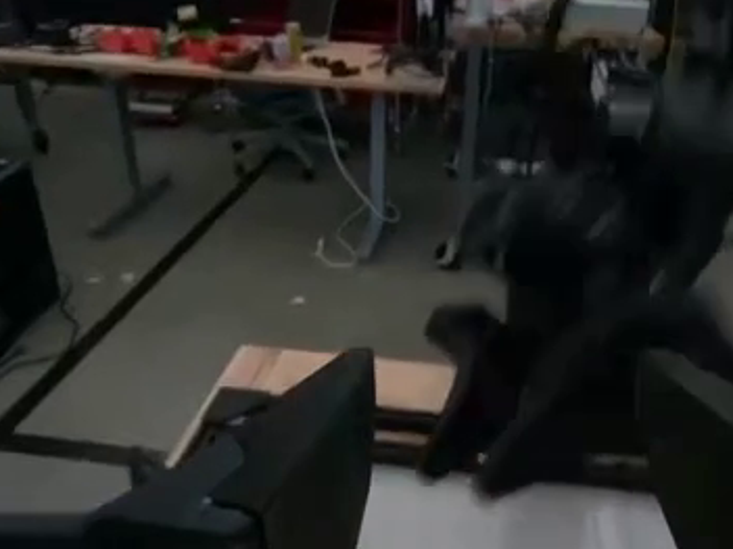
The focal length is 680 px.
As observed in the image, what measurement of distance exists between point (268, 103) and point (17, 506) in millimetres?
2582

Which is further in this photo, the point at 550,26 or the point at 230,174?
the point at 230,174

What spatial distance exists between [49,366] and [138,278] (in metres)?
0.604

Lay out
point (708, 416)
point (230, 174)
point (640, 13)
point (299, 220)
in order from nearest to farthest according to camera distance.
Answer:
point (708, 416) → point (640, 13) → point (299, 220) → point (230, 174)

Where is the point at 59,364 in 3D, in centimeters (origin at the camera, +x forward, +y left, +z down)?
(236.9, 99.9, 29.5)

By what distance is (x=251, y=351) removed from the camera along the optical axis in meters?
0.919

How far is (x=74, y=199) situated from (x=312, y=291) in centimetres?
155.2

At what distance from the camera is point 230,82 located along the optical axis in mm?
2764

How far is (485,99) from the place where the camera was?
9.321 ft

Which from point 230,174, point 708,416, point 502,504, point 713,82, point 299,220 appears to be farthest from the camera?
point 230,174

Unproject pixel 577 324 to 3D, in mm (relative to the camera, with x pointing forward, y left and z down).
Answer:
(298, -96, 23)

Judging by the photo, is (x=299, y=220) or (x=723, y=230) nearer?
(x=723, y=230)

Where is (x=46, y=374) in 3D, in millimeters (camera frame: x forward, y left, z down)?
(2325, 1019, 323)

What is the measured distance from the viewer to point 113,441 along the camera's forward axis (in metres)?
2.034

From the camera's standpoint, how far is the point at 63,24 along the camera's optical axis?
316.2 cm

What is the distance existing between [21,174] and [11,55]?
2.616 feet

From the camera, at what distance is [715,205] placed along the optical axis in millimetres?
297

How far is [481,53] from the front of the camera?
8.638ft

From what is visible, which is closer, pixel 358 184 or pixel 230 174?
pixel 358 184

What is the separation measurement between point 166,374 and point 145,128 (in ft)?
9.050

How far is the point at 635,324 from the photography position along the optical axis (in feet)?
0.855

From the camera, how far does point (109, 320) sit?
259.8 centimetres

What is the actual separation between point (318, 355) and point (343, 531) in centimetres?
82.6
